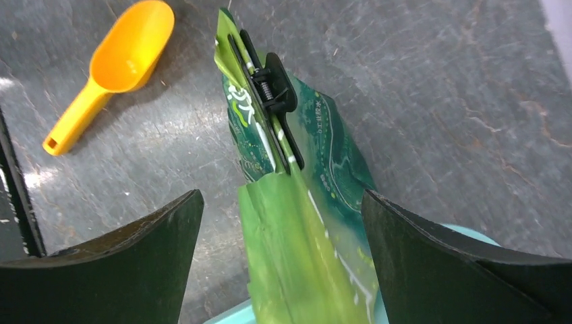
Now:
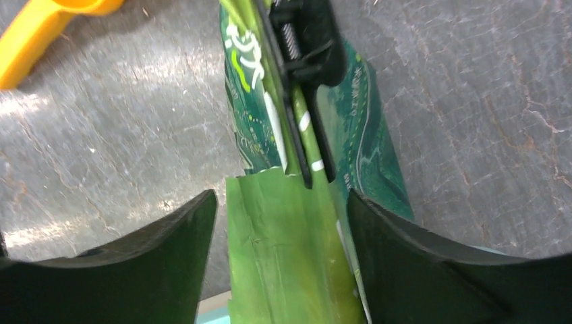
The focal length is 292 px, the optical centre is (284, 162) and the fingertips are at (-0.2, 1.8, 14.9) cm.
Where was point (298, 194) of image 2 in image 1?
[286, 185]
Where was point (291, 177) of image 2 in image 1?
[280, 174]
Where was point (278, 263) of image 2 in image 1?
[279, 243]
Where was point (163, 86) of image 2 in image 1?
[180, 135]
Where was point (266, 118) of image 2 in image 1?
[260, 142]
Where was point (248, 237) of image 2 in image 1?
[257, 228]
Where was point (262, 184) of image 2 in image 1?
[262, 186]
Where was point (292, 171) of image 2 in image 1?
[280, 170]
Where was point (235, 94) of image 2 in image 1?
[237, 130]
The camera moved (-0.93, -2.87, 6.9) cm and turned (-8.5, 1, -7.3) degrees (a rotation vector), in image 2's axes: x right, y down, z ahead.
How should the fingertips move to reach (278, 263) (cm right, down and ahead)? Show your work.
Same point in image 1: (279, 243)
Lens distortion: small
Corrected for the turn = (279, 243) rotated by (8.5, -1, 7.3) degrees = (267, 196)
Shift in y = 196 - 263 = -67 px
Pixels from centre = 196 - 162 = 34 px
Depth = (focal length * move down - pixels from centre * move ahead) / shift = (292 * (-2.87) - 34 * 6.9) / (-67) = (-838.04 - 234.6) / (-67) = -1072.64 / (-67) = 16.0 cm
Right of the camera = (x - centre x) * depth / focal length = (278 - 284) * 16.0 / 292 = -0.3 cm
Down from the camera = (y - centre y) * depth / focal length = (263 - 162) * 16.0 / 292 = 5.5 cm
From the fingertips = (right, down, depth) - fingertips = (-0.3, 5.5, 16.0) - (-0.2, 1.8, 14.9) = (-0.1, 3.7, 1.1) cm
Is that point where the fingertips would close? no
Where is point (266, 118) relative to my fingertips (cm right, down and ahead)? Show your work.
Same point in image 1: (260, 142)
Lens distortion: small
Corrected for the turn = (260, 142) rotated by (8.5, -1, 7.3) degrees = (260, 94)
Shift in y = 94 - 118 = -24 px
Pixels from centre = 94 - 162 = -68 px
Depth = (focal length * move down - pixels from centre * move ahead) / shift = (292 * (-2.87) - (-68) * 6.9) / (-24) = (-838.04 - (-469.2)) / (-24) = -368.84 / (-24) = 15.4 cm
Right of the camera = (x - centre x) * depth / focal length = (266 - 284) * 15.4 / 292 = -0.9 cm
Down from the camera = (y - centre y) * depth / focal length = (118 - 162) * 15.4 / 292 = -2.3 cm
From the fingertips = (right, down, depth) - fingertips = (-0.9, -2.3, 15.4) - (-0.2, 1.8, 14.9) = (-0.7, -4.1, 0.5) cm
Is that point where the fingertips would close? no
